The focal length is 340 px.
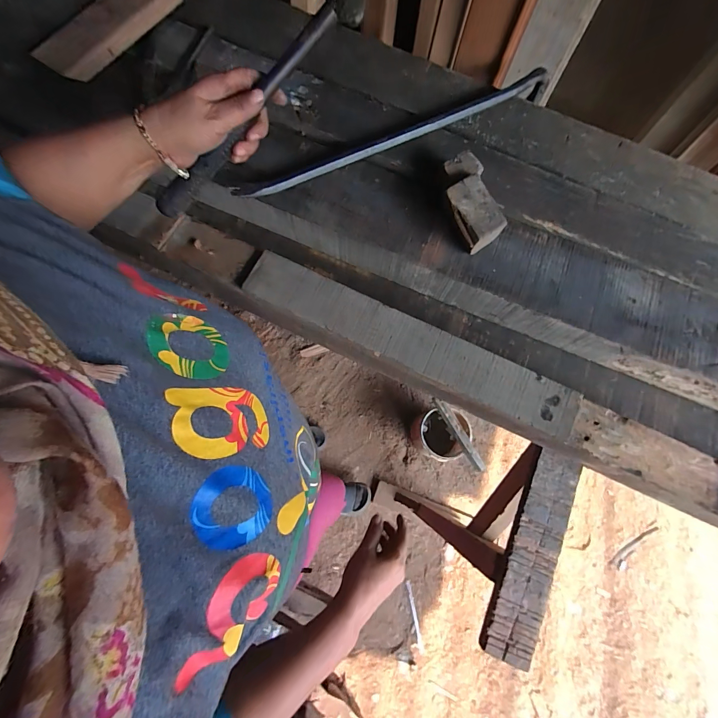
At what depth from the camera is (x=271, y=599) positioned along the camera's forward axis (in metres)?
0.25

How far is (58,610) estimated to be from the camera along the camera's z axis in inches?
4.94

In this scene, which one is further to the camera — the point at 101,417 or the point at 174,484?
the point at 174,484

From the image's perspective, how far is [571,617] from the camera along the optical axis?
3.743 ft

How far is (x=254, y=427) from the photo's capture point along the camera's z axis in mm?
281

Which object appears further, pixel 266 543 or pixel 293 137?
pixel 293 137

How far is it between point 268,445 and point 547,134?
667 millimetres

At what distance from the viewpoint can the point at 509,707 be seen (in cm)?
106.7

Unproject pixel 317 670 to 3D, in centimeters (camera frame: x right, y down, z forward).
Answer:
(-4.3, 32.5, 35.8)

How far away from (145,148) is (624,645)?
1.77 meters

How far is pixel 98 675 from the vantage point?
0.397 ft

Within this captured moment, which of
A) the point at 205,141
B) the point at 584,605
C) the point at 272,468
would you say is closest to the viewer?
the point at 272,468

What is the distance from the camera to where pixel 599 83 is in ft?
3.59

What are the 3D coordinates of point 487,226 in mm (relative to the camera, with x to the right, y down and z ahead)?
(181, -187, 475)

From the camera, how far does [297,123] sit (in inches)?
22.16

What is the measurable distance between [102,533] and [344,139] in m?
0.61

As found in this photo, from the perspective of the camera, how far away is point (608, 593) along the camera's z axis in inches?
45.57

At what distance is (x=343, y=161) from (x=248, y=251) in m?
0.21

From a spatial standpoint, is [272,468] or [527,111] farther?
[527,111]

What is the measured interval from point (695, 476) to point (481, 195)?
0.50 metres

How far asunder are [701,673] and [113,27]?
7.346 feet

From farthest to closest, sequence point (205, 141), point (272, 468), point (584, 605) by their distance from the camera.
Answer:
point (584, 605) > point (205, 141) > point (272, 468)

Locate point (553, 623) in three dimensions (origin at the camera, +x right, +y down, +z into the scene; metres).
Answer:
(0.657, 0.887, 1.139)
